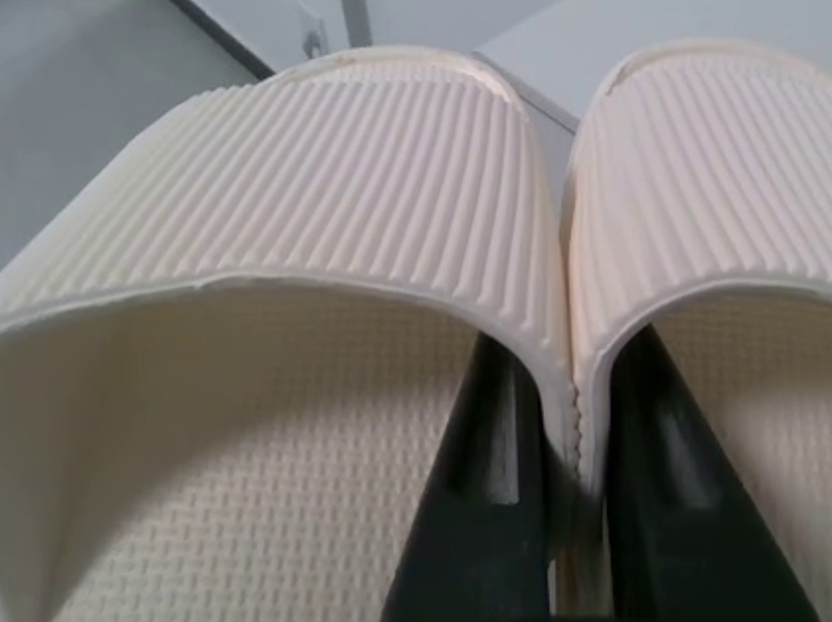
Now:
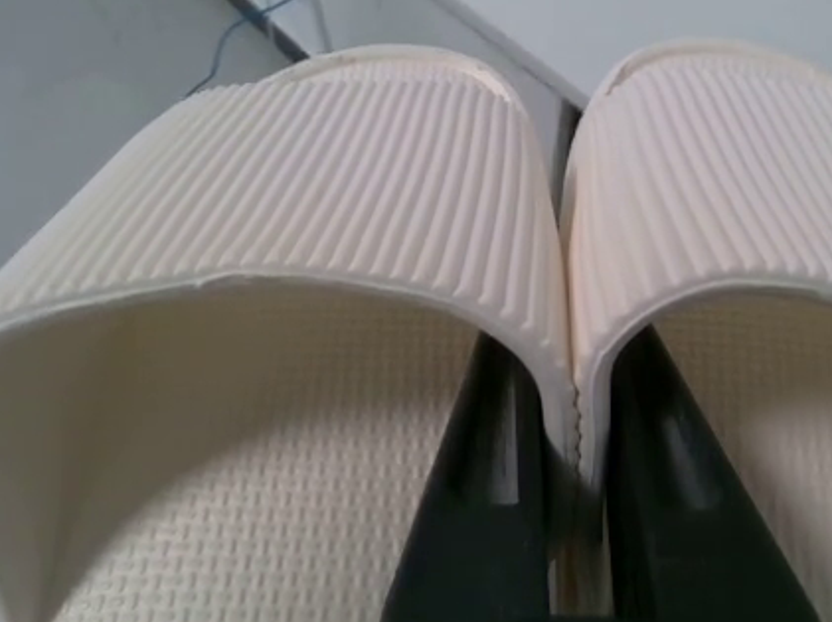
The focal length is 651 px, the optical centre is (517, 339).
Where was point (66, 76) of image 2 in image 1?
[96, 170]
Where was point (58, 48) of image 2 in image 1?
[86, 141]
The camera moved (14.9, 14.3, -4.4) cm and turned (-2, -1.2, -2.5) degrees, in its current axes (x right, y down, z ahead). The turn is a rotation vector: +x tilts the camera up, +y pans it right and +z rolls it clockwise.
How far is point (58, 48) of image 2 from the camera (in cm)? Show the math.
Same point in image 1: (86, 141)
Lens distortion: small
Corrected for the turn = (86, 141) rotated by (2, 1.2, 2.5) degrees = (110, 100)
Disparity in x = 110 - 58 = 52 px
Pixels from centre = 110 - 517 = -407 px
Depth = (focal length * move right - pixels from centre * move ahead) / disparity = (651 * 14.9 - (-407) * (-4.4)) / 52 = (9699.9 - 1790.8) / 52 = 7909.1 / 52 = 152.1 cm
